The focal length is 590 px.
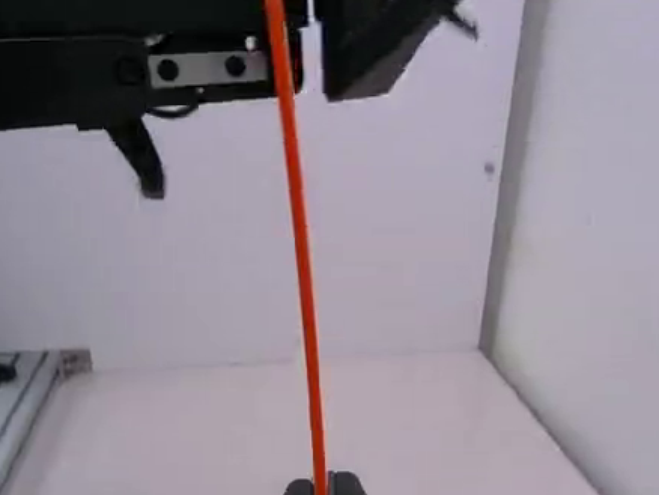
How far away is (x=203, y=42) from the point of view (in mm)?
162

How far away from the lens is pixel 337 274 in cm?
89.0

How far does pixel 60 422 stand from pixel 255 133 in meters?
0.457

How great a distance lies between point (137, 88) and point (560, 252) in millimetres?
738

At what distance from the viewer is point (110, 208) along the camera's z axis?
2.623ft

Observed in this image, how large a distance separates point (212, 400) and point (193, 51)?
70.5 centimetres

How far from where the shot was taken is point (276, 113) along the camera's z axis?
0.803m

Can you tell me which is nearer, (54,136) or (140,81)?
(140,81)

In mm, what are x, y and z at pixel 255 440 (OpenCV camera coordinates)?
(-94, 242, 725)

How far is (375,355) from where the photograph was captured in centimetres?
94.4

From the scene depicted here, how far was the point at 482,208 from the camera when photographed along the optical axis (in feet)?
2.965

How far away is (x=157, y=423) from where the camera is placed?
2.450 feet

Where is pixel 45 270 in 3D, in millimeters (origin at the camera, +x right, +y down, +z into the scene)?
(-393, 31, 808)

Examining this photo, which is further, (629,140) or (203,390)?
(203,390)

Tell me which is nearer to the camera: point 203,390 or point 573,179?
point 573,179

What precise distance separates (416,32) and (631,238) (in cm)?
60.7

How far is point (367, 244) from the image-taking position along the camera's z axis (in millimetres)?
885
